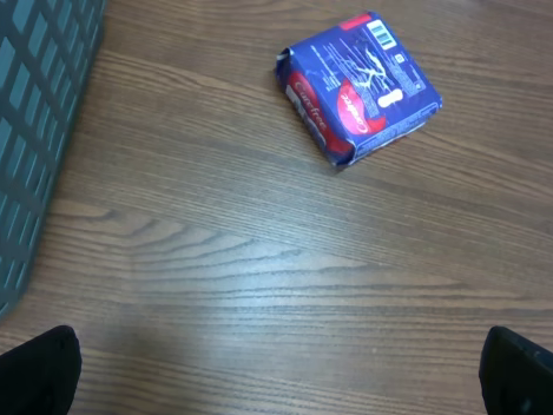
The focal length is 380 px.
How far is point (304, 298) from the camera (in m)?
0.36
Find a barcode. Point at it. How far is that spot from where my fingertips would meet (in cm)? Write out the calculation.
Where the fingertips would meet: at (270, 348), depth: about 9.5 cm
Barcode: at (375, 25), depth: about 38.4 cm
Ahead = object depth - fingertip depth = 38.4 - 9.5 = 28.9 cm
Right of the fingertips: about 10.3 cm
Down from the fingertips: about -22.3 cm
Distance = sqrt(ahead^2 + right^2 + down^2) = sqrt(28.9^2 + 10.3^2 + (-22.3)^2) = 37.9 cm
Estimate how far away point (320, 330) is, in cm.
36.0
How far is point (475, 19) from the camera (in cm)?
48.6
